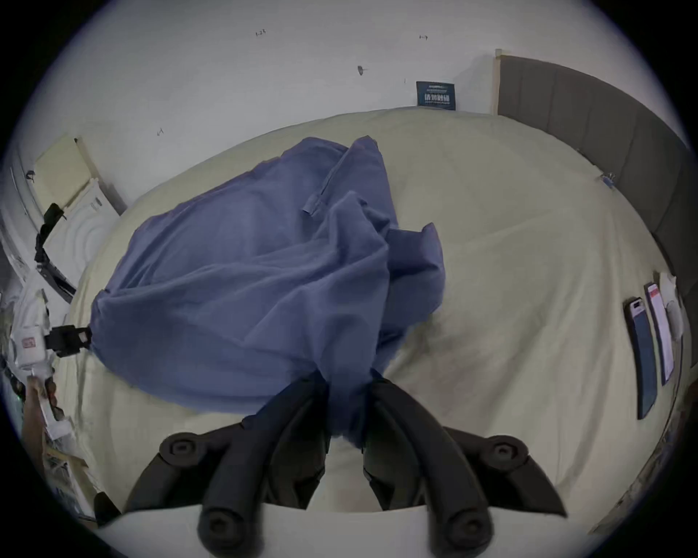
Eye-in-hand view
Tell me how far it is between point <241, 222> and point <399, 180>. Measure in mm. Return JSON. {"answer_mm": 204}
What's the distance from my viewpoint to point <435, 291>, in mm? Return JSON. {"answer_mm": 144}
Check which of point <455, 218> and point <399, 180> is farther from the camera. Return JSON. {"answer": "point <399, 180>"}
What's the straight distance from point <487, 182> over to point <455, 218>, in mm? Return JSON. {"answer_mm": 104}
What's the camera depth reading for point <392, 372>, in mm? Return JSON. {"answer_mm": 119}
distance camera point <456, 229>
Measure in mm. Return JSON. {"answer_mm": 175}
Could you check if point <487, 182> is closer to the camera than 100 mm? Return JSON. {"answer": false}
